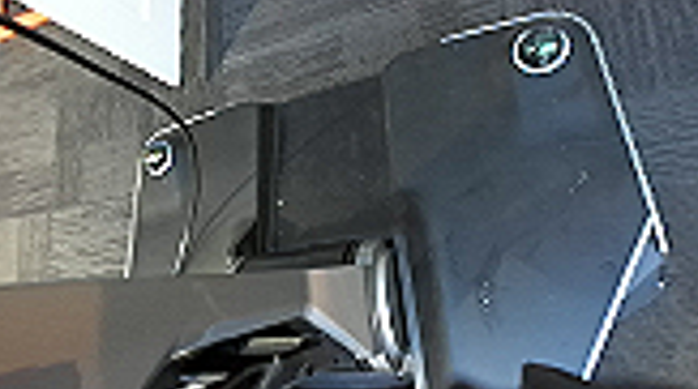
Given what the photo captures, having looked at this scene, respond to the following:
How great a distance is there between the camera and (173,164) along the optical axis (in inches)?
22.31

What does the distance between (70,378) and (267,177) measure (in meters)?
0.421

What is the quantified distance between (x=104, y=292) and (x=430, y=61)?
0.431m

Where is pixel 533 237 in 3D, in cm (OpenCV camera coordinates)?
(17.9, 4.2, 36.7)

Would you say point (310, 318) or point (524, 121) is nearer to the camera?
point (310, 318)

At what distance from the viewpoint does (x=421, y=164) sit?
429 mm

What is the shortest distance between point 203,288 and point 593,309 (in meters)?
0.334

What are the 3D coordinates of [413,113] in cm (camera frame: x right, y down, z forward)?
(7.7, -9.8, 45.2)

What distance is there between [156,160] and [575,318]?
1.885 feet

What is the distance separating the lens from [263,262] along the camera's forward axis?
0.383 metres

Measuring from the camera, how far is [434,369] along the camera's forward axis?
1.197 feet

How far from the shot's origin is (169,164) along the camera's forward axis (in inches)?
22.19

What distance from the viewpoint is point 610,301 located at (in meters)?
0.331

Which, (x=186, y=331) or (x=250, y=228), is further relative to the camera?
(x=250, y=228)

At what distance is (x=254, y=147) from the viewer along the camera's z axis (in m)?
0.523

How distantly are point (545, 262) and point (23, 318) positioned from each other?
0.379 meters

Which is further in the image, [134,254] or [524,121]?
[134,254]

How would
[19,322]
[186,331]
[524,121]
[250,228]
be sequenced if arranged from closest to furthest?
[19,322] < [186,331] < [524,121] < [250,228]

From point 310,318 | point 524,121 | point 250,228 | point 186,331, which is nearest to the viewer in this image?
point 186,331

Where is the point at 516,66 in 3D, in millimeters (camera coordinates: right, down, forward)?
(184, -142, 417)

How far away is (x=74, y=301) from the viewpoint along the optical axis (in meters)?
0.115

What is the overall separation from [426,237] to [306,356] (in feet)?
0.645

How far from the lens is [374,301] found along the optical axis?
319 millimetres
